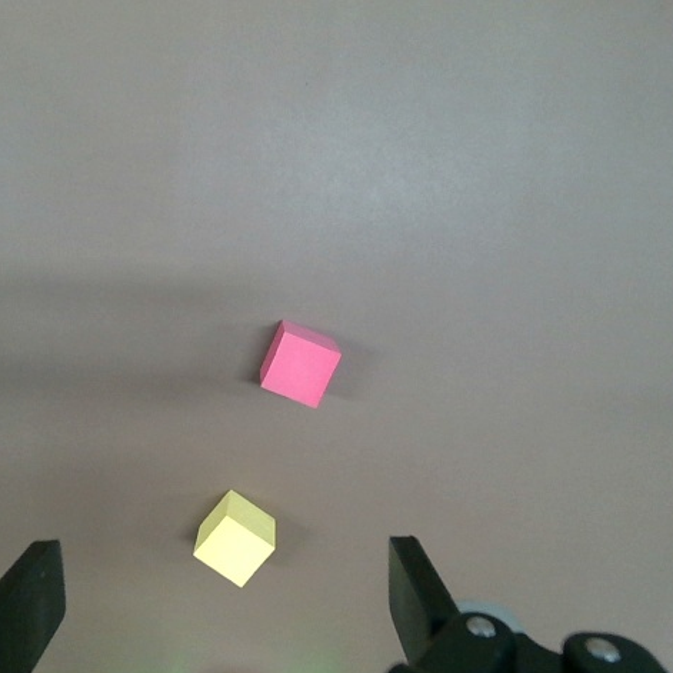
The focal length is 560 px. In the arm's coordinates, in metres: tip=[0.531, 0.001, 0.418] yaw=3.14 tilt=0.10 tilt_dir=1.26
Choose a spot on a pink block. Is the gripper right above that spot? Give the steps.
Pink block: at (303, 357)
Where the gripper would land: (261, 316)
Error right in the image ≈ 0.041 m
Error up in the image ≈ -0.030 m
Image right, in the arm's axes = (cos(yaw), sin(yaw)) = (cos(3.14), sin(3.14)) = (-1.000, 0.002)
Image up, in the arm's axes = (-sin(yaw), cos(yaw)) = (-0.002, -1.000)
Move = error right × image right + error up × image up = 0.041 × (-1.000, 0.002) + (-0.030) × (-0.002, -1.000) = (-0.041, 0.030) m
Target = tip + move = (0.531, 0.001) + (-0.041, 0.030) = (0.490, 0.031) m
Length of the move = √((-0.041)² + 0.030²) = 0.051 m
Lined up (within 0.02 m)? 0.051 ≥ 0.02, so no
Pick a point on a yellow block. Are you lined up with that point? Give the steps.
Yellow block: at (236, 539)
Where the gripper would land: (261, 316)
Error right in the image ≈ -0.028 m
Error up in the image ≈ -0.222 m
Image right, in the arm's axes = (cos(yaw), sin(yaw)) = (cos(3.14), sin(3.14)) = (-1.000, 0.002)
Image up, in the arm's axes = (-sin(yaw), cos(yaw)) = (-0.002, -1.000)
Move = error right × image right + error up × image up = -0.028 × (-1.000, 0.002) + (-0.222) × (-0.002, -1.000) = (0.028, 0.222) m
Target = tip + move = (0.531, 0.001) + (0.028, 0.222) = (0.559, 0.223) m
Length of the move = √(0.028² + 0.222²) = 0.224 m
Lined up (within 0.02 m)? 0.224 ≥ 0.02, so no
